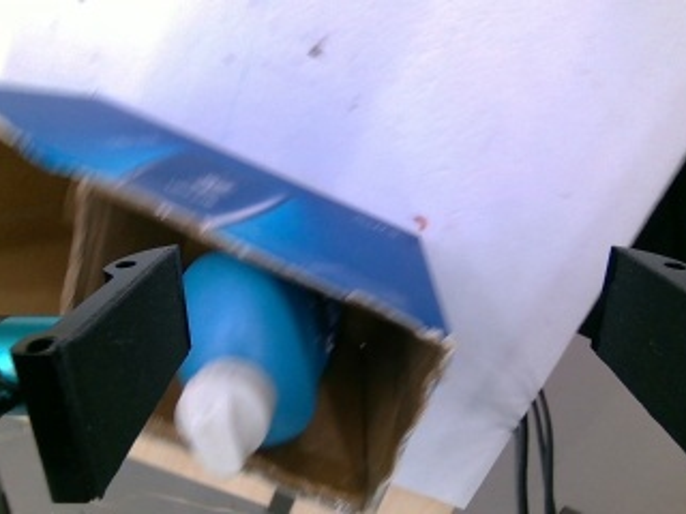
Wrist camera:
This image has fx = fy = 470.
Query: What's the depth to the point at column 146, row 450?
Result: 420 millimetres.
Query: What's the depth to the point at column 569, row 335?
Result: 359 millimetres.
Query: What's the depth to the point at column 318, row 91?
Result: 314 millimetres.
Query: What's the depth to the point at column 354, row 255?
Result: 223 millimetres.
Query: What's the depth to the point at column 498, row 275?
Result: 347 millimetres.
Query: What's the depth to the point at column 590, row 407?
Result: 1067 millimetres.
